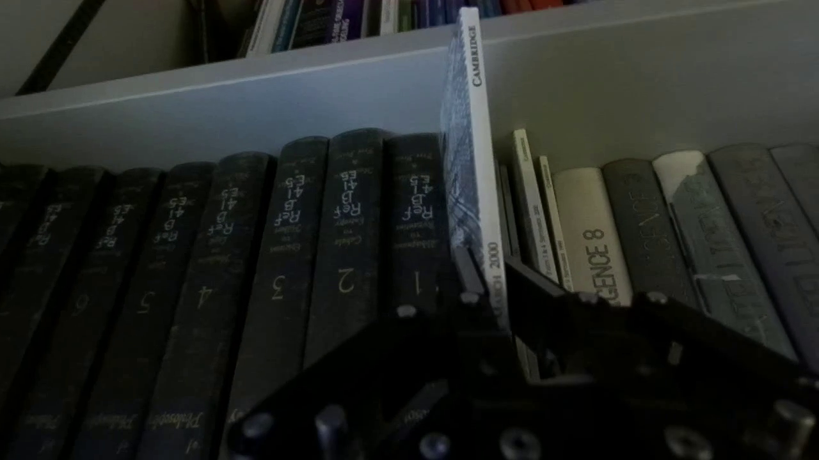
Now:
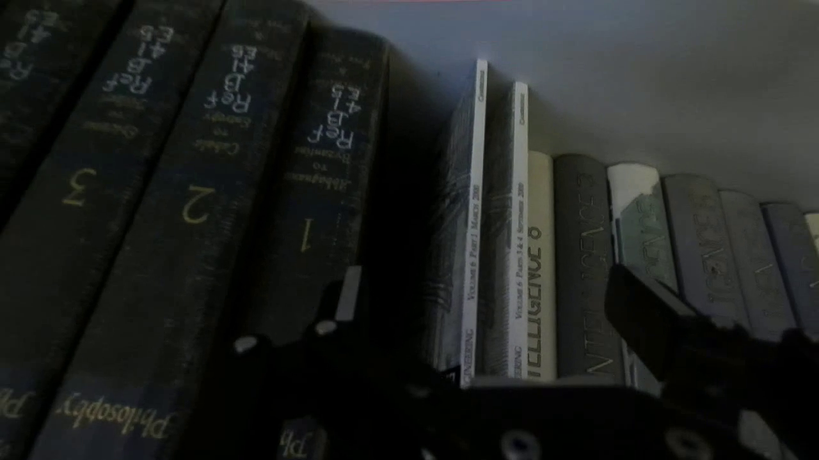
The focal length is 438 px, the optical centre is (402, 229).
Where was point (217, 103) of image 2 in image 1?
[341, 213]
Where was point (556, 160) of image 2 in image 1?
[603, 168]
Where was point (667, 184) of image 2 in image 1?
[713, 159]
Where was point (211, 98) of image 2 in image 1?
[337, 211]
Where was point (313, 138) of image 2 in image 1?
[406, 217]
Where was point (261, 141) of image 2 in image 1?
[373, 229]
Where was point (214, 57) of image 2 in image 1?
[330, 184]
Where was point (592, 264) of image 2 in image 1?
[655, 248]
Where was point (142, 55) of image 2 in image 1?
[290, 197]
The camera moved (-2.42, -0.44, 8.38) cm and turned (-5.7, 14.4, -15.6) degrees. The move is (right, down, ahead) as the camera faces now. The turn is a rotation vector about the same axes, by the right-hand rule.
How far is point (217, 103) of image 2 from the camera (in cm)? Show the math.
In image 1: (341, 213)
Lens distortion: small
Without the rotation = (341, 213) rotated by (5.7, -14.4, 15.6) degrees = (236, 134)
Parallax in y = 134 - 103 = 31 px
Pixels from centre = 134 - 229 = -95 px
Depth = (focal length × move down - pixels from centre × move ahead) / parallax = (438 × (-0.44) - (-95) × 8.38) / 31 = (-192.72 - (-796.1)) / 31 = 603.38 / 31 = 19.5 cm
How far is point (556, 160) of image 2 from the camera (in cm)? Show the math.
In image 1: (603, 168)
Lens distortion: small
Without the rotation = (603, 168) rotated by (5.7, -14.4, 15.6) degrees = (498, 169)
Parallax in x = 498 - 556 = -58 px
Pixels from centre = 498 - 402 = 96 px
Depth = (focal length × move right - pixels from centre × move ahead) / parallax = (438 × (-2.42) - 96 × 8.38) / (-58) = (-1059.96 - 804.48) / (-58) = -1864.44 / (-58) = 32.1 cm
